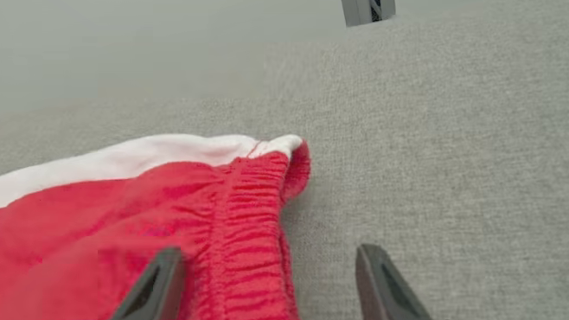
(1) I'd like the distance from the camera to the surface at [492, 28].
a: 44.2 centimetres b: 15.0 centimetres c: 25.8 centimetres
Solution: c
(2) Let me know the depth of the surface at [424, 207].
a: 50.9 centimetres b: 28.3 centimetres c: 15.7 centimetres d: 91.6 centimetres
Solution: c
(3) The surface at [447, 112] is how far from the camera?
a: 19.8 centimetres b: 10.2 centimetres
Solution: a
